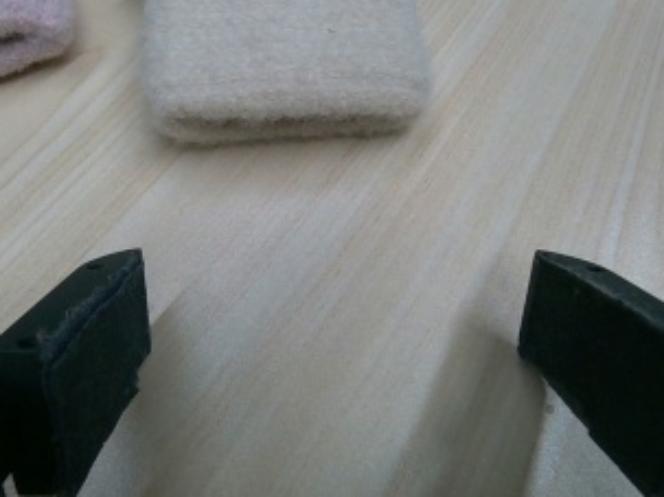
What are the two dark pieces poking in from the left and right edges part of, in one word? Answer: Gripper
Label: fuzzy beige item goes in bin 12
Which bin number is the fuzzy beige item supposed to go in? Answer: The fuzzy beige item should go in bin 12.
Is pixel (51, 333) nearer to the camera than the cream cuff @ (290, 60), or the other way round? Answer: pixel (51, 333)
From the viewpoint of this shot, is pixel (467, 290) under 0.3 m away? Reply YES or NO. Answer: YES
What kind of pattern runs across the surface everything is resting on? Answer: It has a pale wood grain with streaky lines running diagonally.
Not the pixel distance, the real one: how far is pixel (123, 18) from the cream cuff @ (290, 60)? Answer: ~0.072 m
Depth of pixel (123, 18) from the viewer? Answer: ~0.149 m
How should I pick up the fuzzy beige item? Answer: Gently, with a soft pinch
